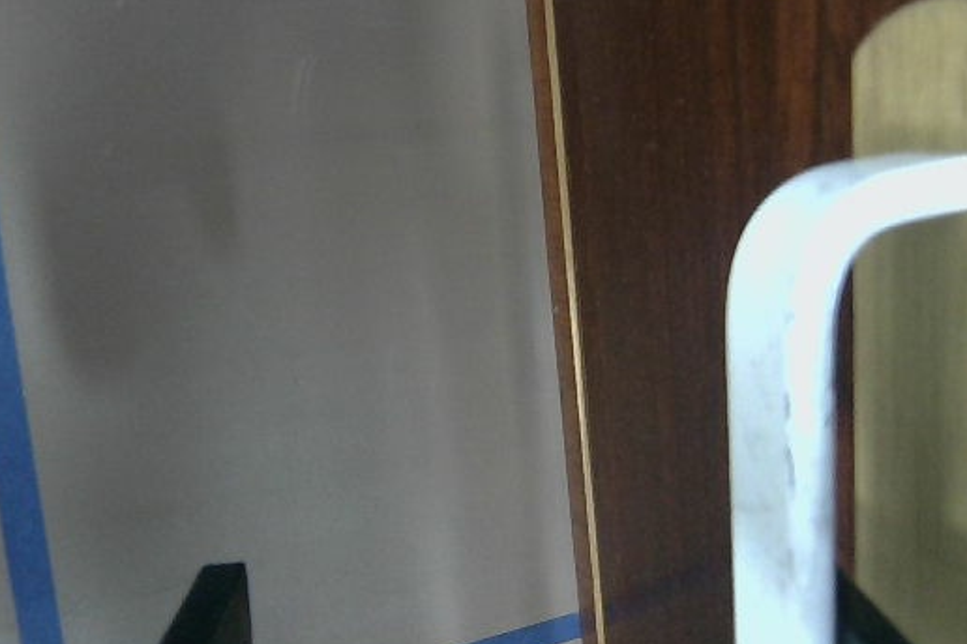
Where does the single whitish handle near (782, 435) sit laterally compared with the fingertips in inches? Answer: Right 1.4in
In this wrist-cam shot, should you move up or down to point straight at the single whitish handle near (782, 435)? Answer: Up
